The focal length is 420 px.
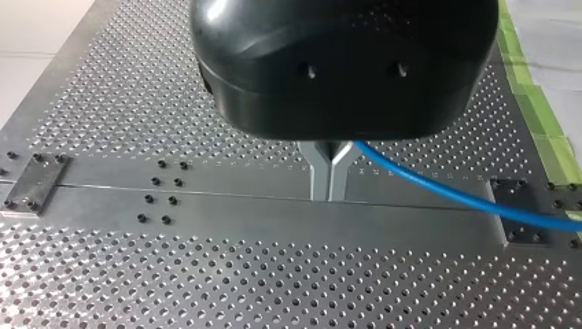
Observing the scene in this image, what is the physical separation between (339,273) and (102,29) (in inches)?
25.59

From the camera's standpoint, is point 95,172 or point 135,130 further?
point 135,130

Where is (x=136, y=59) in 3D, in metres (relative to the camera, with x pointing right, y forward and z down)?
(-0.278, 0.731, -0.206)

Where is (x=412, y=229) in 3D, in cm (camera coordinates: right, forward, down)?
(14.4, 51.7, 6.5)

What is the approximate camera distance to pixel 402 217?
52.9 cm

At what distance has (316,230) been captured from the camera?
514mm

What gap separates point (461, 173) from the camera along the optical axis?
575 millimetres

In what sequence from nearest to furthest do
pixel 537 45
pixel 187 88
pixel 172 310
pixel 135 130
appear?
pixel 172 310 → pixel 135 130 → pixel 187 88 → pixel 537 45

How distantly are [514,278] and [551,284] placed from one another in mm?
41

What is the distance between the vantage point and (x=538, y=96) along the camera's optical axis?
0.683m

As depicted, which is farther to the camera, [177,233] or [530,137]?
[530,137]

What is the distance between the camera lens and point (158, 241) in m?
0.500

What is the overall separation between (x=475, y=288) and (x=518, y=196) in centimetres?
15.4

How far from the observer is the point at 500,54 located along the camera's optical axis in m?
0.756

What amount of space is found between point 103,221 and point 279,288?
0.236 meters

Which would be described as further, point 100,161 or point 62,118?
point 62,118

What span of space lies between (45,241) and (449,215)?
0.494 m

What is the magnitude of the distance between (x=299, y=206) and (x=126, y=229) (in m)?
0.215

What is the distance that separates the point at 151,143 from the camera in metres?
0.604

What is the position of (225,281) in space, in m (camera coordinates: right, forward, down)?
(-0.079, 0.469, 0.117)

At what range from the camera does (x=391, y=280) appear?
0.473 metres

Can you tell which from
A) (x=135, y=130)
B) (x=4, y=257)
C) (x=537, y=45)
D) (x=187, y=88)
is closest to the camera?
(x=4, y=257)

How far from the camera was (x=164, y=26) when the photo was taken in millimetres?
799
